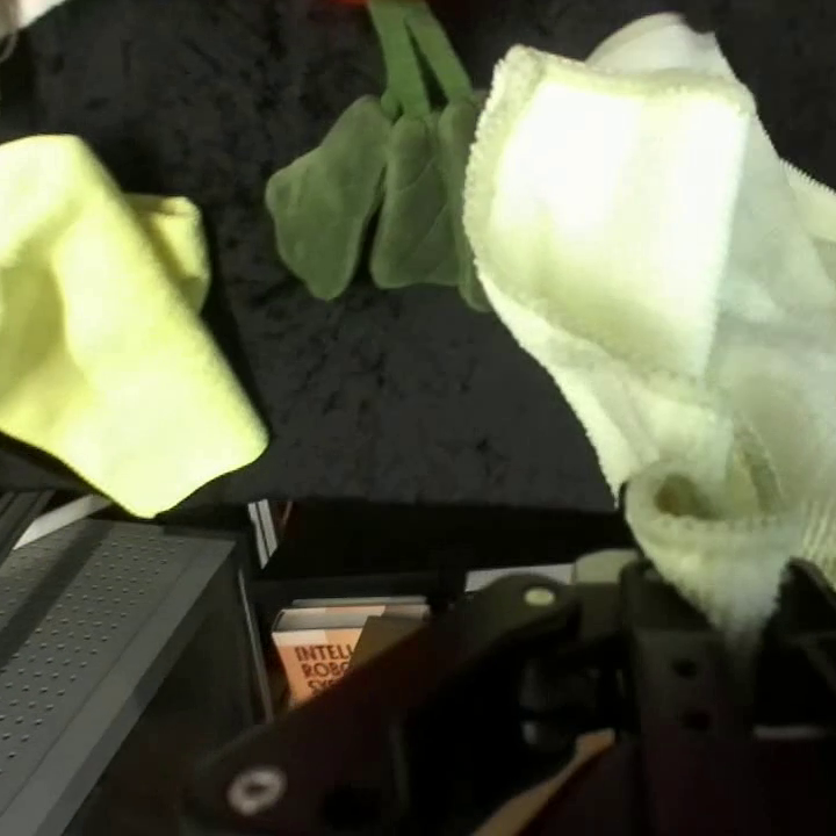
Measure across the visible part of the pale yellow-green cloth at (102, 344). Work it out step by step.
Real size ≈ 13.5 cm
Edge pixels: (45, 451), (182, 198)
Apparent size = √((182 − 45)² + (451 − 198)²) = 288 px
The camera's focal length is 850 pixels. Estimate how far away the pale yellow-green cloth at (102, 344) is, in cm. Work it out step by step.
Distance from the camera = focal length × real size / apparent size = 850 × 13.5 / 288 = 39.8 cm
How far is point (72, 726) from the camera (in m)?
1.105
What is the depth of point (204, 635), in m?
1.381
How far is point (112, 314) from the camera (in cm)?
36.3
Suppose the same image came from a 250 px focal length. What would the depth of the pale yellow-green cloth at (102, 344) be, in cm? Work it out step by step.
Distance from the camera = focal length × real size / apparent size = 250 × 13.5 / 288 = 11.7 cm
